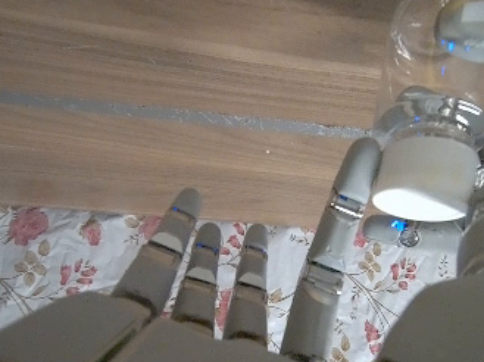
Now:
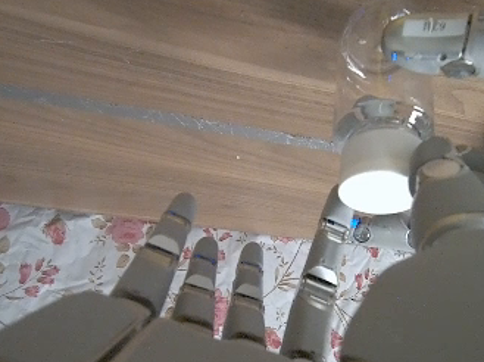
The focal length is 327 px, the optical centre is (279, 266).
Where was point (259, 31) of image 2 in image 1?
[290, 17]
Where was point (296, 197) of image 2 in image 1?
[328, 189]
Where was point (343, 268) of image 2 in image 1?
[378, 258]
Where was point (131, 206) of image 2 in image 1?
[162, 205]
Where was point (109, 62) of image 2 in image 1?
[135, 64]
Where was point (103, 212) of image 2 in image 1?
[135, 212]
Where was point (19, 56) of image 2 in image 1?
[48, 65]
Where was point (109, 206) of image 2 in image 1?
[141, 206]
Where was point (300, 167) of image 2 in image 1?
[333, 157]
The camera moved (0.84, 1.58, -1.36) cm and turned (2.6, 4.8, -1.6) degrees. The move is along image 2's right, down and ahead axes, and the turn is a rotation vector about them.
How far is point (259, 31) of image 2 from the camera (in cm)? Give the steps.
Same point in image 1: (290, 17)
Lens distortion: small, but non-square pixels can throw off triangulation
Depth ≈ 26.5 cm
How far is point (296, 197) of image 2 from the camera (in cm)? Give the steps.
Same point in image 1: (328, 189)
Lens distortion: small, but non-square pixels can throw off triangulation
Depth ≈ 49.7 cm
